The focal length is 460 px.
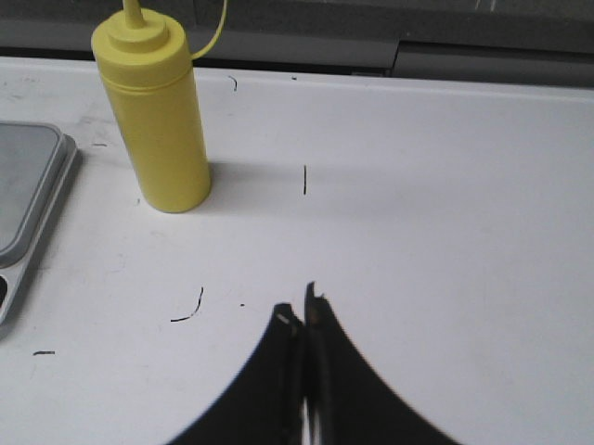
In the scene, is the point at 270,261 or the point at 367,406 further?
the point at 270,261

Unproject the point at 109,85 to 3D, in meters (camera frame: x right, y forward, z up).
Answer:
(-0.121, 0.303, 0.083)

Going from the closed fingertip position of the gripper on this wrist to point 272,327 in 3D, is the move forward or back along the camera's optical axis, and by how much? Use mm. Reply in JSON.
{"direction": "back", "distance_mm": 20}

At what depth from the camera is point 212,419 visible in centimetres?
6.7

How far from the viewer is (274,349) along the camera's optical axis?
0.286ft

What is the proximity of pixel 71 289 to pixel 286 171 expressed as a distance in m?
0.22

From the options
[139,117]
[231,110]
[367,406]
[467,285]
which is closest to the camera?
[367,406]

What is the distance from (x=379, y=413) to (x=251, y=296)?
0.31 meters

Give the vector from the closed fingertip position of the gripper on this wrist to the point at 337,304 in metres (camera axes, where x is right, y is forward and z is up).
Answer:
(0.032, 0.259, -0.044)

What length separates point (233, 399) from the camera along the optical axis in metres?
0.07

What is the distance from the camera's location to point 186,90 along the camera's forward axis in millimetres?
319

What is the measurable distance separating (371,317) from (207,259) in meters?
0.15

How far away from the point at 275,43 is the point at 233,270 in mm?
280

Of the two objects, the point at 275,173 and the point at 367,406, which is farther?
the point at 275,173

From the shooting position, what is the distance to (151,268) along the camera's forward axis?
0.38 m

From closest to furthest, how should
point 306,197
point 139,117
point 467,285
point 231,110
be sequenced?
1. point 139,117
2. point 467,285
3. point 306,197
4. point 231,110

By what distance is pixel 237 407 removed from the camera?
7.0 cm

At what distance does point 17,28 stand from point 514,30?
0.54m

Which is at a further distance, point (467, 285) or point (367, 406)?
point (467, 285)

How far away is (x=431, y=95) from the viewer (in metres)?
0.54

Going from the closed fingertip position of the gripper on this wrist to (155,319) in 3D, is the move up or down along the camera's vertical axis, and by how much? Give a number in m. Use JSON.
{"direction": "down", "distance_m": 0.052}

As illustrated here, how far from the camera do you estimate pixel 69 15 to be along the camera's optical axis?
1.598ft

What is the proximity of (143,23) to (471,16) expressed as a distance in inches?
13.79

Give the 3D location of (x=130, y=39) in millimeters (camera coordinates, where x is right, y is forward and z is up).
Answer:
(-101, 285, 107)

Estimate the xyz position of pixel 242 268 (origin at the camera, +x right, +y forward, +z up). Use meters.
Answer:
(-0.044, 0.390, -0.048)

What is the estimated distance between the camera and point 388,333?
36.3 cm

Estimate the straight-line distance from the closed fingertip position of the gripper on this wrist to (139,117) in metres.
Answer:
0.25
